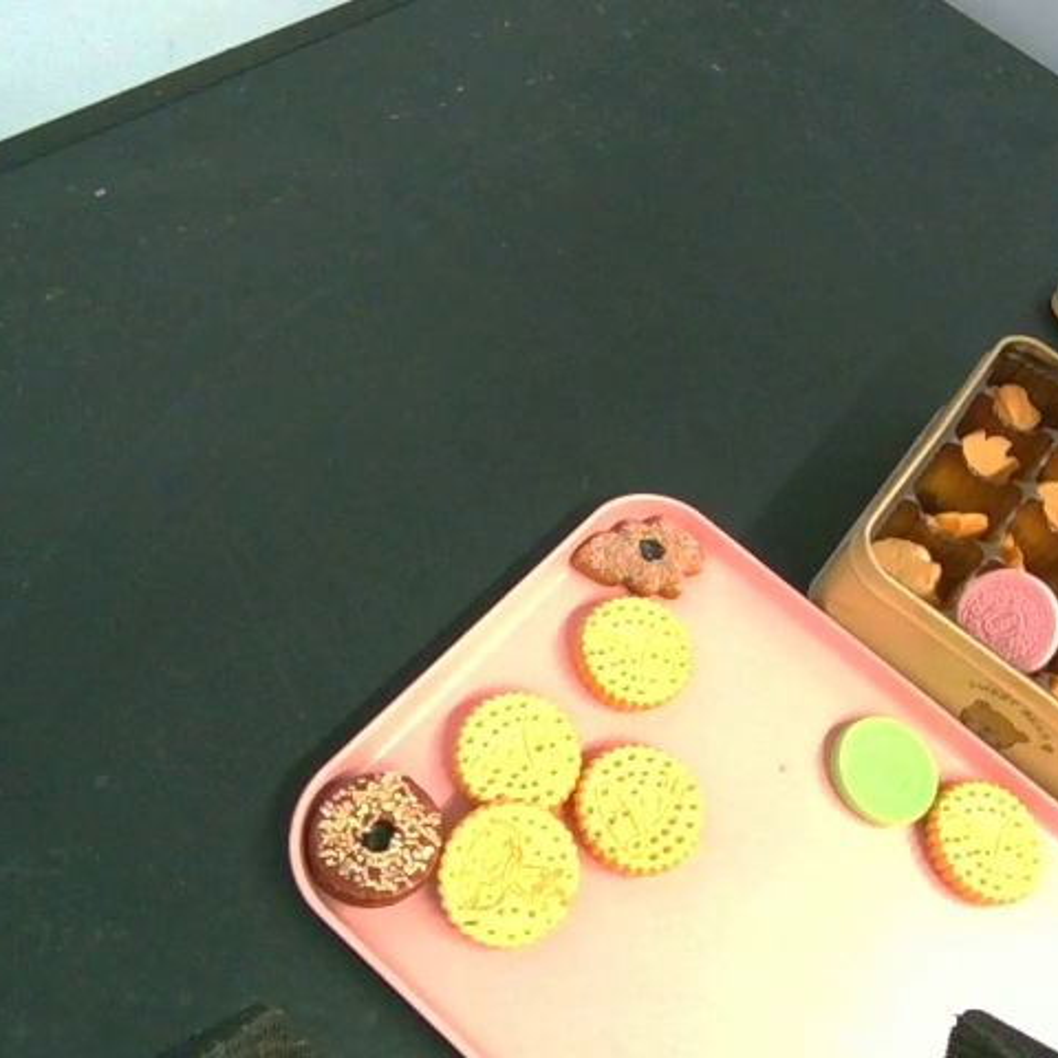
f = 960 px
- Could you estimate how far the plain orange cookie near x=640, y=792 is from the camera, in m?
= 0.350
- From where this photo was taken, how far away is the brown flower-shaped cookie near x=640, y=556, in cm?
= 40.3
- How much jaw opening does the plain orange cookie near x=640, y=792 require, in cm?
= 4.8
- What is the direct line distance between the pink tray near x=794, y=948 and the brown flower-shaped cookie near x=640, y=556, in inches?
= 6.4
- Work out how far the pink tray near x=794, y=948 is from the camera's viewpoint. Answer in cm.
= 34.6
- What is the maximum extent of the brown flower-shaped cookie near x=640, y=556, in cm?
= 5.5
